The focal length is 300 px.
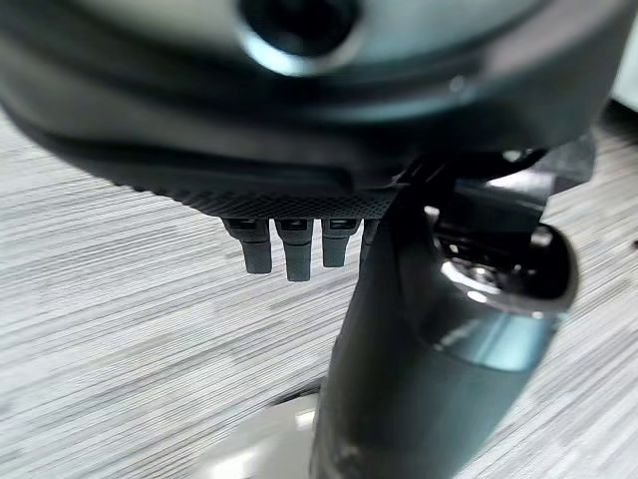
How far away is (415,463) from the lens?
7.1cm

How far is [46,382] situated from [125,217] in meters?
0.310

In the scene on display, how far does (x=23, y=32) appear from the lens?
3.8 centimetres

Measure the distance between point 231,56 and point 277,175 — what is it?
0.072 feet

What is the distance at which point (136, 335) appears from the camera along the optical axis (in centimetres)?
54.7

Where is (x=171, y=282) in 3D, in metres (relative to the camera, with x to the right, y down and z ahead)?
(-0.309, 0.060, 0.579)

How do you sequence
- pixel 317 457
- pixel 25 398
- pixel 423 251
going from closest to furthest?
pixel 423 251 < pixel 317 457 < pixel 25 398

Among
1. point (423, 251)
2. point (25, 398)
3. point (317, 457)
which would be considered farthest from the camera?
point (25, 398)

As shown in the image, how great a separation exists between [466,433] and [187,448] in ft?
1.989

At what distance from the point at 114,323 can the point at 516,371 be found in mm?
660

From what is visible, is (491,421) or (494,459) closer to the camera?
(491,421)

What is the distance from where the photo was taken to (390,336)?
59mm

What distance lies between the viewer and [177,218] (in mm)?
610

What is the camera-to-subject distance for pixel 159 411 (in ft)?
1.717

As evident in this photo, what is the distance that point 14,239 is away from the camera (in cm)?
54.6

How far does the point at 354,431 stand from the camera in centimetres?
7.5

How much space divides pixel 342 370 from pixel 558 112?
6.8 centimetres

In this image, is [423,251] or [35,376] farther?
[35,376]

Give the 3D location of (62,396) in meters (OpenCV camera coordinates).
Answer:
(-0.454, 0.243, 0.503)

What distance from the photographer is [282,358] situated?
578mm

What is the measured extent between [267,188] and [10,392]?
28.13 inches

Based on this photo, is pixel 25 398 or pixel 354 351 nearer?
pixel 354 351

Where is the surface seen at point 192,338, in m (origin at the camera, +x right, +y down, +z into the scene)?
(-0.261, 0.162, 0.563)
